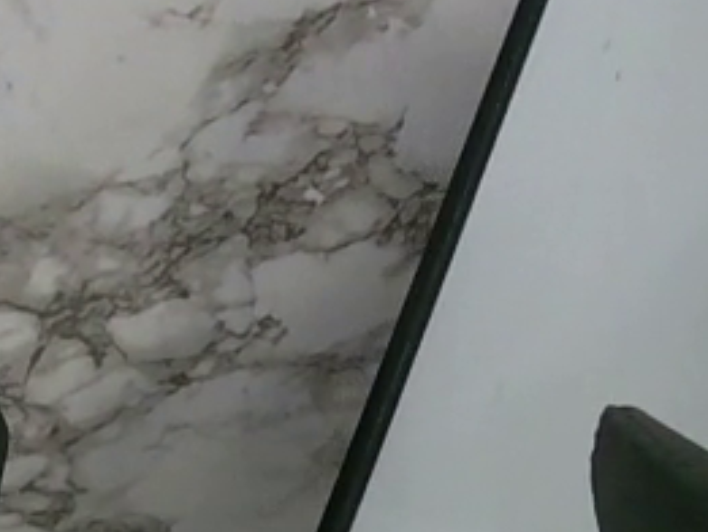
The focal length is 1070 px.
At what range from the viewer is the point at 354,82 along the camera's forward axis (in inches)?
17.77

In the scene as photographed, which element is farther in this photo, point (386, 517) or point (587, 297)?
point (587, 297)

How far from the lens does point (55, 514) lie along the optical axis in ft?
1.24

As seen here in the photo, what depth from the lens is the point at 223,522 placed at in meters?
0.40

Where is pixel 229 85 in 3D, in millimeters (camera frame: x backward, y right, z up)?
(-431, -51, 73)

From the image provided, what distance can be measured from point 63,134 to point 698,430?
255 millimetres

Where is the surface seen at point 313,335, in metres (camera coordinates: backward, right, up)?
(-0.426, -0.017, -0.028)

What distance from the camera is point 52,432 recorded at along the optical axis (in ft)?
1.26

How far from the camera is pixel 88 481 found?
38.5 centimetres

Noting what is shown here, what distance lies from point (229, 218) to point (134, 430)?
3.57 inches

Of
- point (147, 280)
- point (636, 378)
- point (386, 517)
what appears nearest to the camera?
point (386, 517)

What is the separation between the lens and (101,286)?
1.308 feet

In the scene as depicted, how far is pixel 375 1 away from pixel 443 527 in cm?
26.9

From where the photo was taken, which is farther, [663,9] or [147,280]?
[147,280]

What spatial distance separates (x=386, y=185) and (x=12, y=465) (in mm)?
187

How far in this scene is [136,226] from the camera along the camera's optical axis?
407mm

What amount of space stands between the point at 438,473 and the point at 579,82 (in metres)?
0.11

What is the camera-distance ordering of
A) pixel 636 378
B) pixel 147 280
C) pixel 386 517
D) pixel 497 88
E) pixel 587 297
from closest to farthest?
pixel 386 517
pixel 497 88
pixel 587 297
pixel 636 378
pixel 147 280

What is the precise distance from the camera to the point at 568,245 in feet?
0.96

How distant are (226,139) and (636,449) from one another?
0.32 metres

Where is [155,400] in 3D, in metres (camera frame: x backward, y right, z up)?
(-0.399, -0.075, -0.051)

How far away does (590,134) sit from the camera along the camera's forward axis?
298mm
